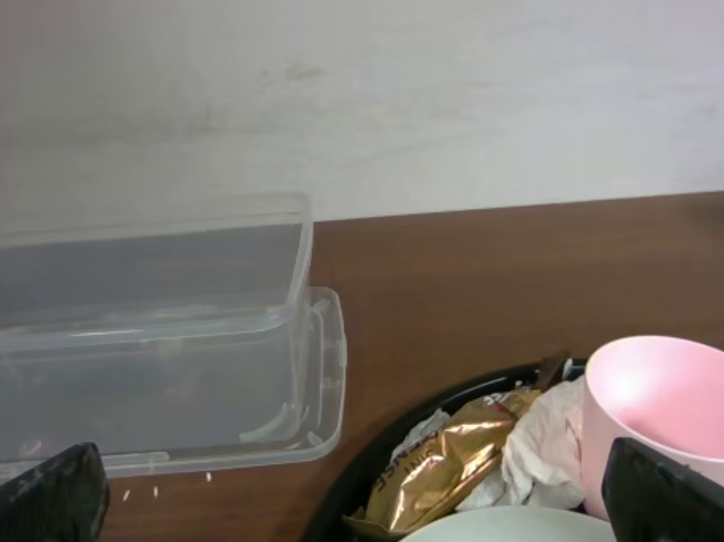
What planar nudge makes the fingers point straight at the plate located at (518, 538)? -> The move is 7.4 centimetres right and 13.8 centimetres down.
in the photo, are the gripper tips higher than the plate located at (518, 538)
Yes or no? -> Yes.
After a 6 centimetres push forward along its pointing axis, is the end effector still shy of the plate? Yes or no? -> yes
